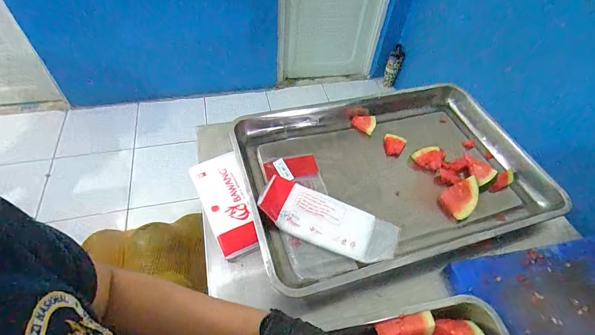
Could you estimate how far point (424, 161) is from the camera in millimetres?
691

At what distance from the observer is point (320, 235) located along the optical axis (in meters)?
0.56

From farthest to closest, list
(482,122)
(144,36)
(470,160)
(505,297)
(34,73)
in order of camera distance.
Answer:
(34,73)
(482,122)
(470,160)
(144,36)
(505,297)

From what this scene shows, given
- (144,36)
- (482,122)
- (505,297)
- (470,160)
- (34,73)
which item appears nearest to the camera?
(505,297)

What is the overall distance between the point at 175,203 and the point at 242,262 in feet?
3.87

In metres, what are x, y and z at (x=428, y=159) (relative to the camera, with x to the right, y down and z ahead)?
(0.285, -0.017, 0.692)

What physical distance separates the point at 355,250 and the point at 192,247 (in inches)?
28.72

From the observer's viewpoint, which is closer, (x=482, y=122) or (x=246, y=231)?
(x=246, y=231)

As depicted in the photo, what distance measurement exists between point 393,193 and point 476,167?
7.87 inches

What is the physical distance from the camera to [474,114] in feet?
2.57

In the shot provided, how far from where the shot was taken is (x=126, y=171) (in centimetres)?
160.9

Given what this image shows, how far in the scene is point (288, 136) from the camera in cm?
72.1

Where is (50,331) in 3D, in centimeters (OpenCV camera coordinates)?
(-13.0, 8.6, 16.7)

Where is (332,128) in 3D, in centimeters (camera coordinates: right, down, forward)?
(8.2, -9.2, 74.2)

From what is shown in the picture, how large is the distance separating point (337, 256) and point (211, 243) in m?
0.22

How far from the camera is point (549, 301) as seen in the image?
505 millimetres

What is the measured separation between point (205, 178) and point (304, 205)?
8.14 inches

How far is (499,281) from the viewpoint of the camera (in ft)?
1.72

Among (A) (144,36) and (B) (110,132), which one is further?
(B) (110,132)

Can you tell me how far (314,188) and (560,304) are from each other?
44.3cm

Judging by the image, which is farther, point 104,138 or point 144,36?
point 104,138

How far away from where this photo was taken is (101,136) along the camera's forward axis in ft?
5.25

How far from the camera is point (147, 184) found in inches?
63.52
